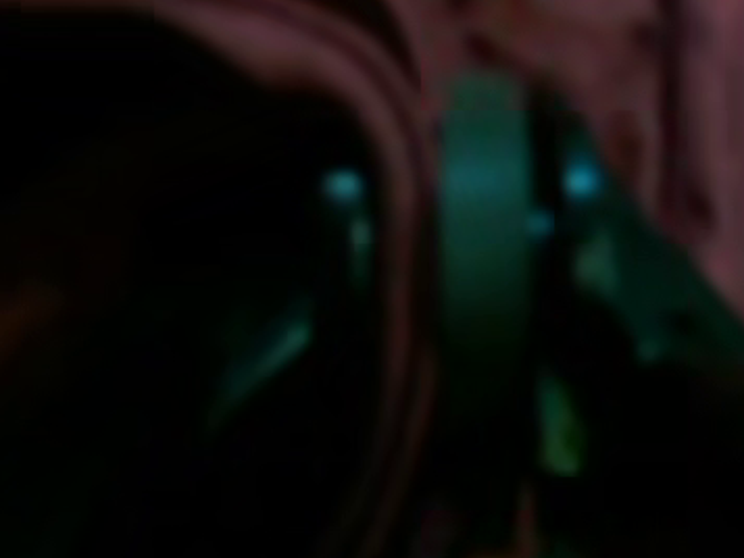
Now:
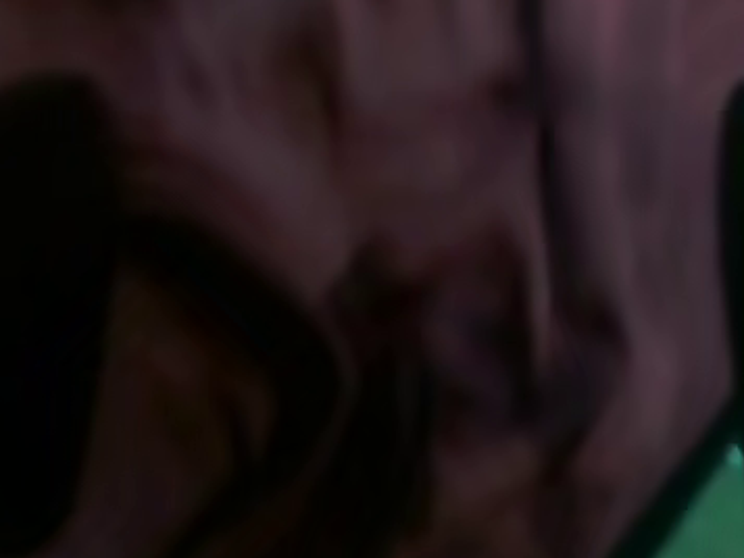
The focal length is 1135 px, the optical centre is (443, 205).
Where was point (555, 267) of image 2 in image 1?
[659, 174]
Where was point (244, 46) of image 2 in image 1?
out of view
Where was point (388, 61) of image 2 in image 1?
out of view
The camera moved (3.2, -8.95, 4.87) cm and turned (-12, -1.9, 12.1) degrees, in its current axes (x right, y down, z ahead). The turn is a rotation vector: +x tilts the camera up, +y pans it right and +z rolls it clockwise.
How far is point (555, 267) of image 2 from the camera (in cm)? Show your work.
In image 1: (659, 174)
Lens distortion: small
With the camera's turn undone = (659, 174) rotated by (12, 1.9, -12.1) degrees = (668, -119)
Shift in y = -119 − 267 = -386 px
Pixels from centre = -119 − 205 = -324 px
Depth = (focal length × move down − pixels from centre × move ahead) ÷ shift = (1135 × (-8.95) − (-324) × 4.87) ÷ (-386) = (-10158.25 − (-1577.88)) ÷ (-386) = -8580.37 ÷ (-386) = 22.2 cm
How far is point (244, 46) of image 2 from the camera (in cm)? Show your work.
In image 1: out of view, so can't triangulate
Estimated depth ≈ 18.7 cm
